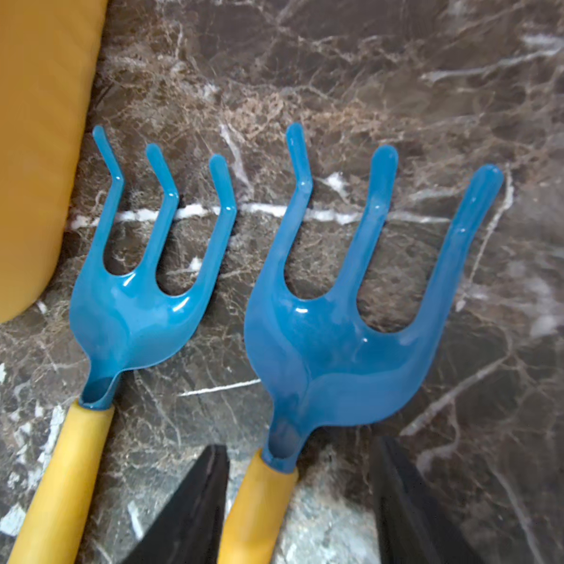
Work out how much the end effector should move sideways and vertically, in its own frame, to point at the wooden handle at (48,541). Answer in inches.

The gripper should go 4.0 in left and 2.2 in down.

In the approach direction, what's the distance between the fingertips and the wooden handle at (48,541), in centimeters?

About 0.8 cm.

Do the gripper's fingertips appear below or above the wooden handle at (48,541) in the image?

In the image, the gripper's fingertips are above the wooden handle at (48,541).

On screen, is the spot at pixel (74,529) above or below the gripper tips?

The spot at pixel (74,529) appears below the gripper tips in the 2D image.

